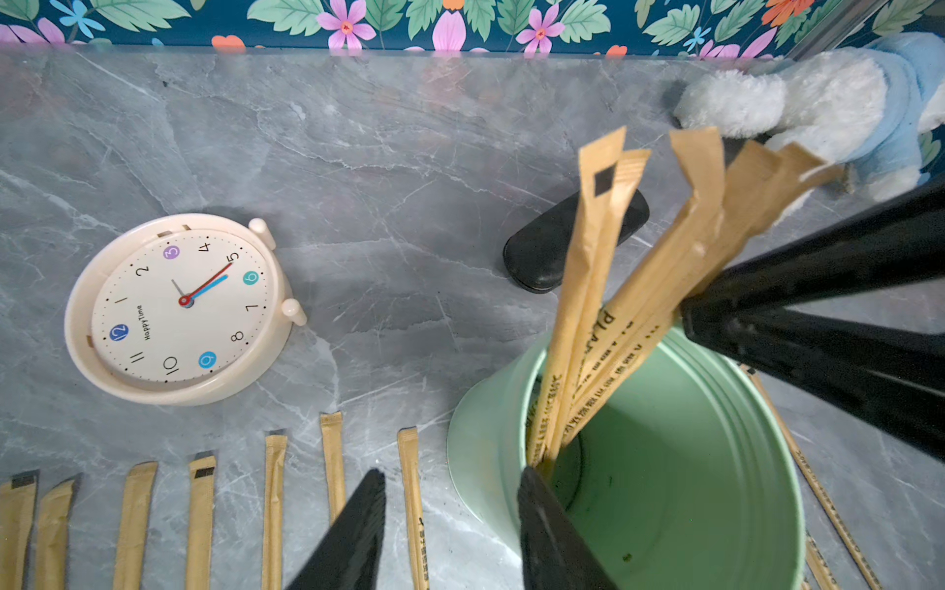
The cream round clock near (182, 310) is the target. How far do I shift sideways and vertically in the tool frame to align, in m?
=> Move 0.185 m left and 0.021 m down.
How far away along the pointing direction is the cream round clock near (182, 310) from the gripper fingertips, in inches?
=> Approximately 5.2 in.
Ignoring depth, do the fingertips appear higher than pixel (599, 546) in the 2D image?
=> Yes.
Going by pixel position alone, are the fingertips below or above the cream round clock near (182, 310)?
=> In the camera image, the fingertips are below the cream round clock near (182, 310).
